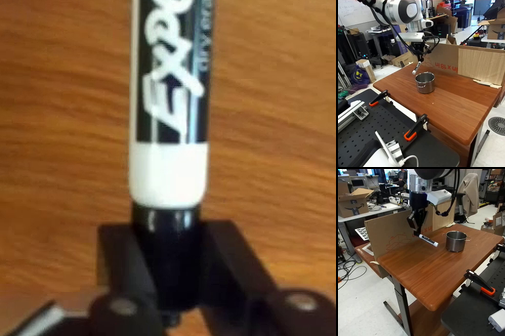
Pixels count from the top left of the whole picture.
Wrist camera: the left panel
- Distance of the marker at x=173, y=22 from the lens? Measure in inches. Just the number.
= 6.1
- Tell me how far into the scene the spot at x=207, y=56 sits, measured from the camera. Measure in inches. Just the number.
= 6.2
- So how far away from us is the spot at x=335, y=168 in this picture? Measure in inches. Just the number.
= 10.5
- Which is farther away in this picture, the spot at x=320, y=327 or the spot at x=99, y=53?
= spot at x=99, y=53
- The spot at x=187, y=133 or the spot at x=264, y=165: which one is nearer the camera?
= spot at x=187, y=133
